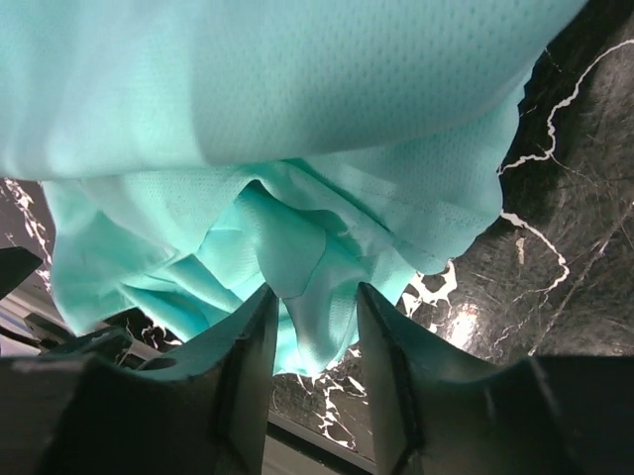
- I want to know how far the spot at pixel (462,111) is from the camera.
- 0.068 metres
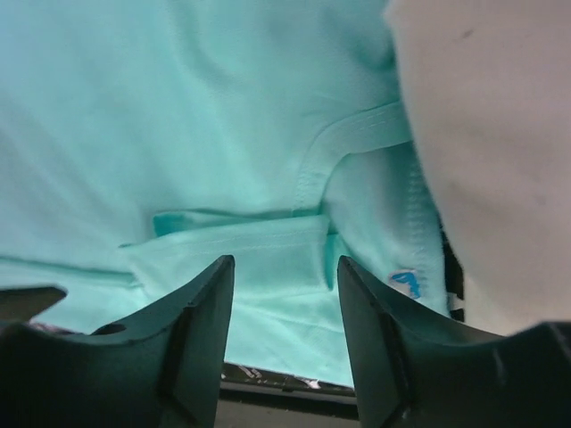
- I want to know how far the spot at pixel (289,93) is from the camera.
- 0.151 metres
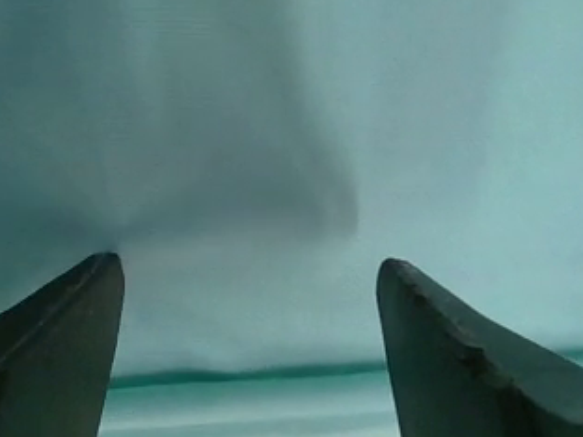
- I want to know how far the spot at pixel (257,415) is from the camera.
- 0.189 metres
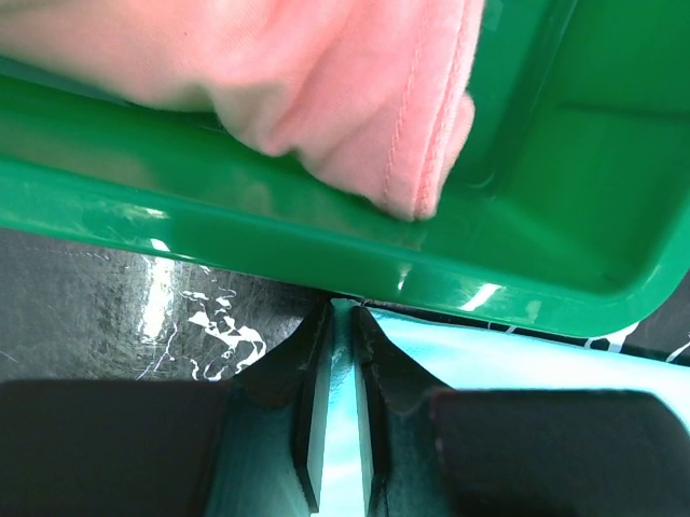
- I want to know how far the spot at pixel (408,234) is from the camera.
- 0.088 metres
